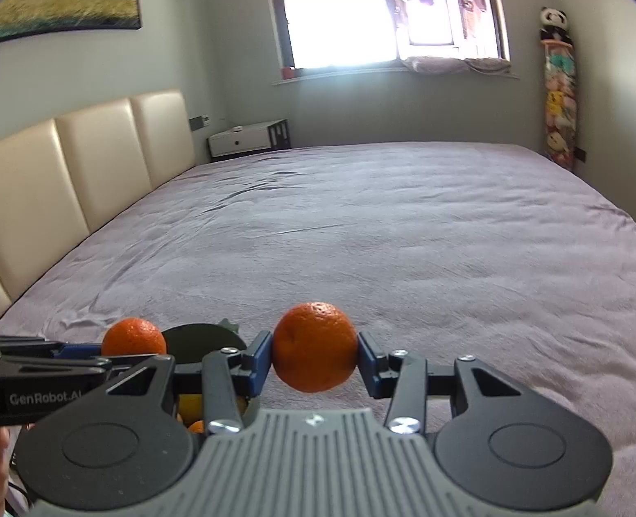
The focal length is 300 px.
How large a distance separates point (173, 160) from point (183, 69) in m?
0.713

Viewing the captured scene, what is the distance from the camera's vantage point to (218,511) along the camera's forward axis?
34 millimetres

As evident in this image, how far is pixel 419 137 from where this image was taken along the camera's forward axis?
6.465 ft

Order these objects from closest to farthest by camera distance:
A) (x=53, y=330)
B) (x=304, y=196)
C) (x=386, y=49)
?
(x=53, y=330), (x=304, y=196), (x=386, y=49)

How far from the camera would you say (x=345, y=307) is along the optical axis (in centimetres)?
45.6

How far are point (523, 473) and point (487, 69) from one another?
2354 mm

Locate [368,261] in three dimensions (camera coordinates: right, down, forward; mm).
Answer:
(92, 5, 552)

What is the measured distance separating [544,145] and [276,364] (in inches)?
99.14

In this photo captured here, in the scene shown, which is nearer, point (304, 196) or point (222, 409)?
point (222, 409)

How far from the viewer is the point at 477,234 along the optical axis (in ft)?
1.892

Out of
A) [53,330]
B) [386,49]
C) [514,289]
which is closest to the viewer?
[514,289]

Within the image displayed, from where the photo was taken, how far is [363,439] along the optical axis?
53 mm

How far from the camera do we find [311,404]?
32.1cm

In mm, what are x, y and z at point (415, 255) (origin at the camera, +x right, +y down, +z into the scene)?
(178, -5, 544)

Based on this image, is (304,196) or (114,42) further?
(114,42)

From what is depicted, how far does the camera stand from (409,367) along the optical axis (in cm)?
8.7

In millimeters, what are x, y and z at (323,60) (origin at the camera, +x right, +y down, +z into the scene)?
(43, -1502, 1980)

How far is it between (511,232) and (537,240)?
61mm

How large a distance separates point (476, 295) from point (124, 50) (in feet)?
5.955

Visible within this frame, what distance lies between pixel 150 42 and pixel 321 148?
1.225m

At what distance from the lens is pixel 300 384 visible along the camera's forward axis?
0.401ft

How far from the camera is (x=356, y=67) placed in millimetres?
1851

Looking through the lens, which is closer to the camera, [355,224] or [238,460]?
[238,460]
